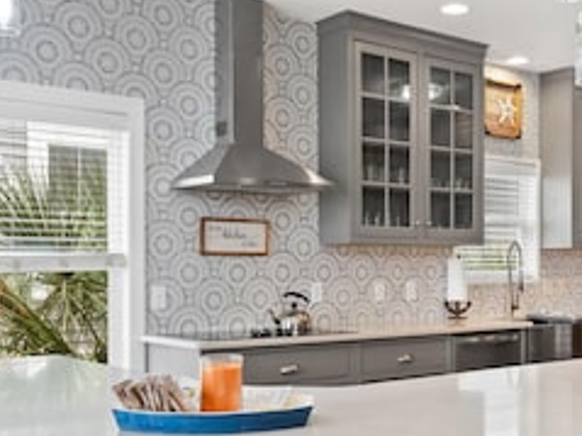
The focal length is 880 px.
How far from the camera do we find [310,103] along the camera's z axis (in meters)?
5.01

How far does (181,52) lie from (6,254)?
133 cm

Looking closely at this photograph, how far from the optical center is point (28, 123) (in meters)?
4.17

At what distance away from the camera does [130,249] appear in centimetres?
437

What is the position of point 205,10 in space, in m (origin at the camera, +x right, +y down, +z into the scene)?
(-0.43, -1.06, 4.66)

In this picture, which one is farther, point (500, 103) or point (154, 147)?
point (500, 103)

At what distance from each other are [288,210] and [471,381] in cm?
254

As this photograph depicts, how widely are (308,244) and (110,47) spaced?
151cm

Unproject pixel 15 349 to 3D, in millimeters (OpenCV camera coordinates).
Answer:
(-1265, 618, 4189)

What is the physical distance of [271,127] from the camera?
4868 millimetres

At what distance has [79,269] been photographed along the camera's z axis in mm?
4286

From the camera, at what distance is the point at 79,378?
2.67 m

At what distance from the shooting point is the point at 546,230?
6.13 meters

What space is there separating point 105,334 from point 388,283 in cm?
181

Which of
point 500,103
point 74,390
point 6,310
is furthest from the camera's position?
point 500,103

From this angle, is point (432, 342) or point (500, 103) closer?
point (432, 342)

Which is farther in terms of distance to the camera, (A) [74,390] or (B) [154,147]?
(B) [154,147]

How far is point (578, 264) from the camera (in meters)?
6.43

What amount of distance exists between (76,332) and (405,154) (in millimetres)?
2082

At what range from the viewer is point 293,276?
494cm

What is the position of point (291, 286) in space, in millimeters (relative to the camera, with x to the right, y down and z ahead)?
(9, 386, 4920)

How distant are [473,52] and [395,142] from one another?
0.87 m

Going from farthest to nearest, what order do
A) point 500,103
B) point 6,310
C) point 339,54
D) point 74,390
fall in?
1. point 500,103
2. point 339,54
3. point 6,310
4. point 74,390
